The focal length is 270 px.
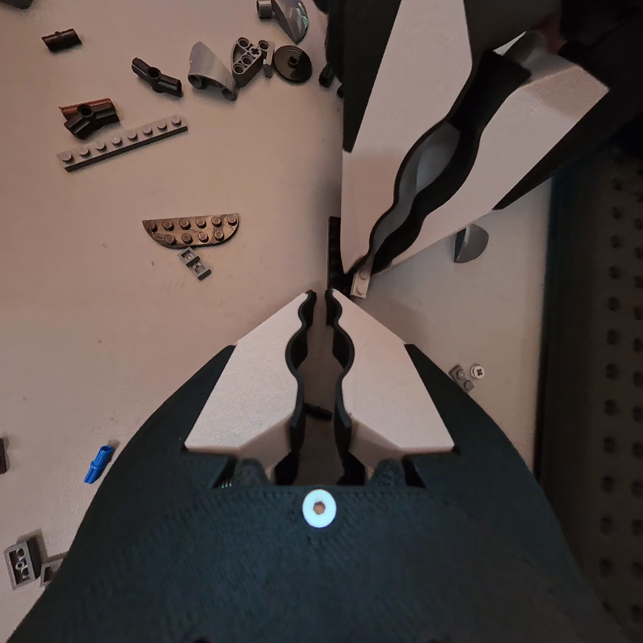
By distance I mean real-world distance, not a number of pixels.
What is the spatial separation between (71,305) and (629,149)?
14.41 inches

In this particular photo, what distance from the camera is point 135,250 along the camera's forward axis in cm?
13.9

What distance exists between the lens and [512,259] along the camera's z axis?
188mm

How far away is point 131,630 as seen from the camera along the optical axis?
37 mm

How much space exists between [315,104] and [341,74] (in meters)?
0.09

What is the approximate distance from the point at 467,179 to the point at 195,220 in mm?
129

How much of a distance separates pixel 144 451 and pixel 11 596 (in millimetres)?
131

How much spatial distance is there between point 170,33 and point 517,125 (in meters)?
0.20

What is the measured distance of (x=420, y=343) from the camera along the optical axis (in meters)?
0.17

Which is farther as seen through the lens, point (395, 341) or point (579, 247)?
point (579, 247)

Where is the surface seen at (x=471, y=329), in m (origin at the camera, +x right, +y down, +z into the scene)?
(0.097, 0.005, 0.175)

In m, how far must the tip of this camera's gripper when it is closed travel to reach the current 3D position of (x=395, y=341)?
0.07

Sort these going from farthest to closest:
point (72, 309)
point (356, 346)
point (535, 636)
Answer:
point (72, 309)
point (356, 346)
point (535, 636)

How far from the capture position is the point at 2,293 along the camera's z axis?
12.4 centimetres

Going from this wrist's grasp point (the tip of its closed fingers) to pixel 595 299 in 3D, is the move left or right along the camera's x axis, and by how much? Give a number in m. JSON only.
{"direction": "right", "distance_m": 0.174}

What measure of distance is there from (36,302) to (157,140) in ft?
0.34

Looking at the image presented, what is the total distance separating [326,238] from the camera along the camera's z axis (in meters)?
0.16

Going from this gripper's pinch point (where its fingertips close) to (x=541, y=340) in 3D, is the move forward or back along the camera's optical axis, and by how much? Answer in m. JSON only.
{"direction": "forward", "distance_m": 0.033}

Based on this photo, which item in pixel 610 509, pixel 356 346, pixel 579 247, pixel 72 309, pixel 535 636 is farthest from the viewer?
pixel 579 247

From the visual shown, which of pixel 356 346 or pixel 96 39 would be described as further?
pixel 96 39

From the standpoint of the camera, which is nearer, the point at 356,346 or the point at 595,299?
the point at 356,346

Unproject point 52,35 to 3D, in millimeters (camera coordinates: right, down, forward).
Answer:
(-137, -146, 137)

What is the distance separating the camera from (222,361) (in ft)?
0.29

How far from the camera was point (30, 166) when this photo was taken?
133 millimetres

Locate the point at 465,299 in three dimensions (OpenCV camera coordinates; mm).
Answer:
(94, -15, 176)

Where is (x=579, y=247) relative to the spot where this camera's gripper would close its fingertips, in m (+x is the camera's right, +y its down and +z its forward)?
(0.173, -0.034, 0.029)

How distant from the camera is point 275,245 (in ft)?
0.51
